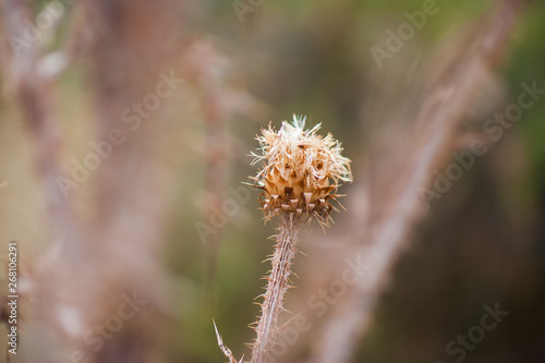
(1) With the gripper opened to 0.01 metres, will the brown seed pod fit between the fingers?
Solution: no
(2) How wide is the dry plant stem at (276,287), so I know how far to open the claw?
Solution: approx. 0.005 metres
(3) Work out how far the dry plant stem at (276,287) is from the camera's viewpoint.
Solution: approx. 0.187 metres
